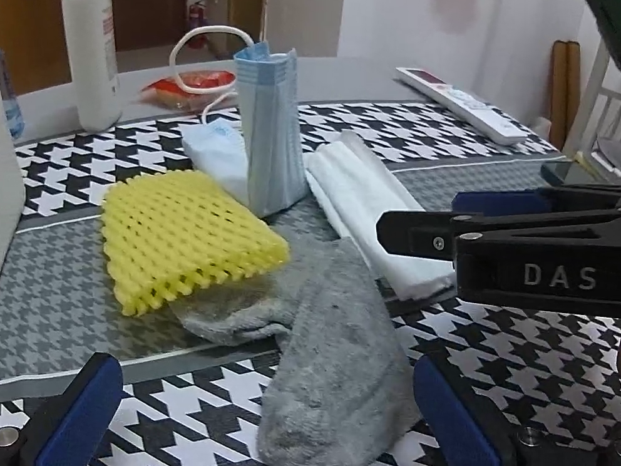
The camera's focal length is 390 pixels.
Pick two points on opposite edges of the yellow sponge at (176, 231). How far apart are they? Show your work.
Real span ≈ 6.7 cm
Opposite edges: (106, 256), (246, 208)
Apparent span = sqrt((246 - 106)^2 + (256 - 208)^2) = 148 px
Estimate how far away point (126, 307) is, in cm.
13.2
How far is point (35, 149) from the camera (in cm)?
27.6
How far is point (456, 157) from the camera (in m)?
0.298
